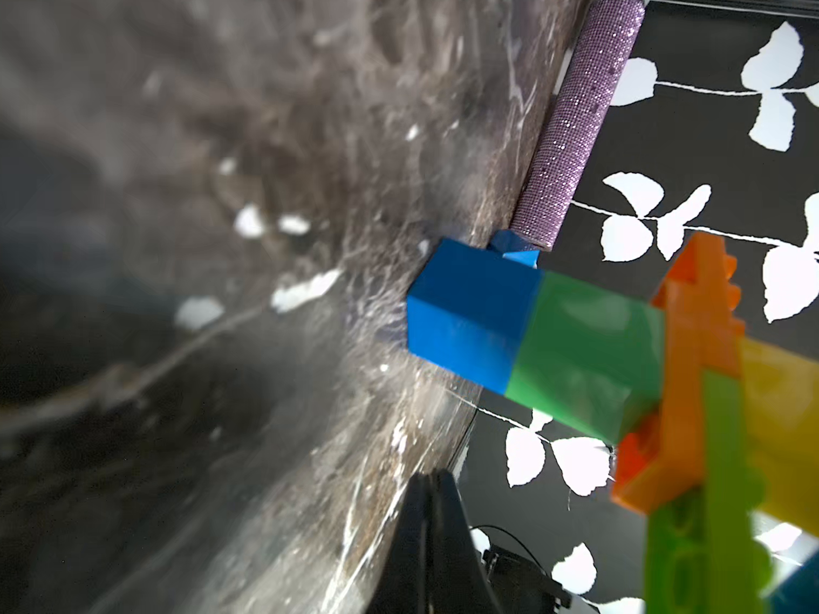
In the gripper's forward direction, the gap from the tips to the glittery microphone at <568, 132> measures 23.1 centimeters.
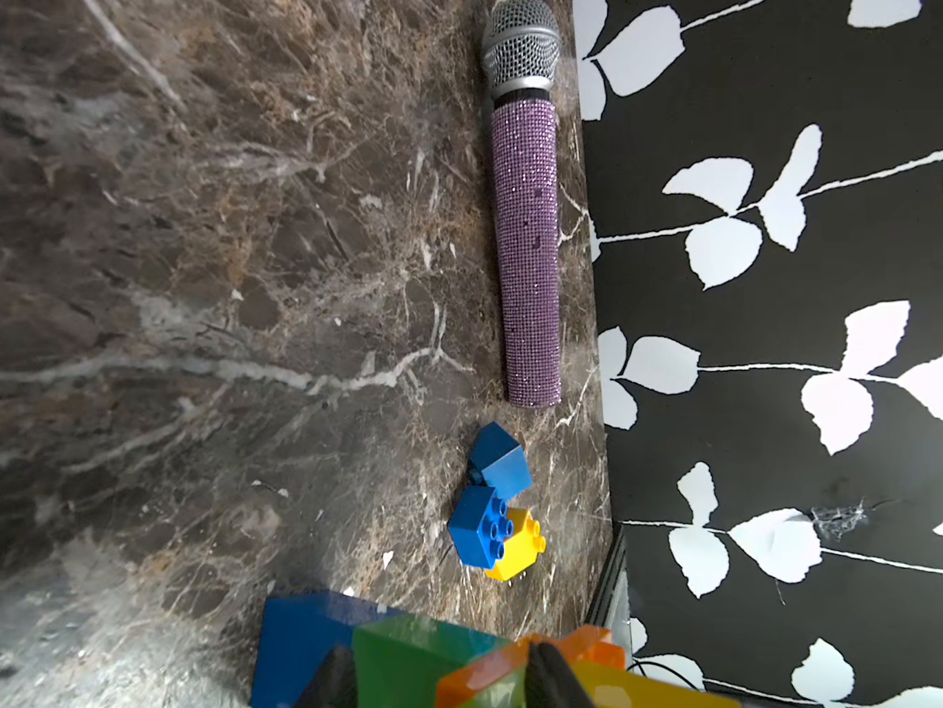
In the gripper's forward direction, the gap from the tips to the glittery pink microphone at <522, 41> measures 27.6 centimeters.
